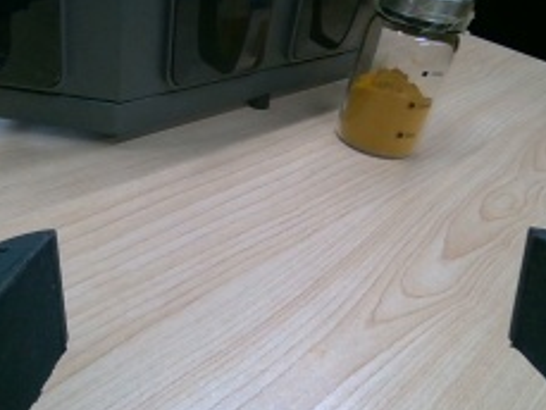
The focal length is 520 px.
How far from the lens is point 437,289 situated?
225 mm

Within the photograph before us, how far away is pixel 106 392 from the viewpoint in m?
0.15

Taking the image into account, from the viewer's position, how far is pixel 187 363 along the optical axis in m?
0.17

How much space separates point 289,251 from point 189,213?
4.9 centimetres

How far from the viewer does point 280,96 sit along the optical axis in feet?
1.21

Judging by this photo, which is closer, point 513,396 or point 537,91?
point 513,396

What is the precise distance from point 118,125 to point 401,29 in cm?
15.5

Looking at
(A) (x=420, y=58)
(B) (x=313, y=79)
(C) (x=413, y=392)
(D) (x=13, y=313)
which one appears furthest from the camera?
(B) (x=313, y=79)

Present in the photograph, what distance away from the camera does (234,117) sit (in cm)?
32.8

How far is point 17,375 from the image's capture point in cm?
7.6

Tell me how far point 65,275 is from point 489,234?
204 mm

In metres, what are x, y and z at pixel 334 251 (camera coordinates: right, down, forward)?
(0.027, 0.021, 0.233)

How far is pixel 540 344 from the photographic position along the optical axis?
94 millimetres

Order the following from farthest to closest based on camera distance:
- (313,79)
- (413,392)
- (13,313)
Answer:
(313,79)
(413,392)
(13,313)

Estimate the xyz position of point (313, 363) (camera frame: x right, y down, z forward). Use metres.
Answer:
(0.014, 0.055, 0.178)

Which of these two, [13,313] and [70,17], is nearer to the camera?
[13,313]

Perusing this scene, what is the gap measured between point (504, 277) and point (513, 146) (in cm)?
16.2

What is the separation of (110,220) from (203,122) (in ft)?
0.38

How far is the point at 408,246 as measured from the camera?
0.810 feet

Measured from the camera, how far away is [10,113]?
0.831 ft

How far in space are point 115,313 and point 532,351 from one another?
0.433ft

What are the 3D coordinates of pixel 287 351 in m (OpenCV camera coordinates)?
(0.005, 0.051, 0.180)

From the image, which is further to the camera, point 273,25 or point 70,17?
point 273,25
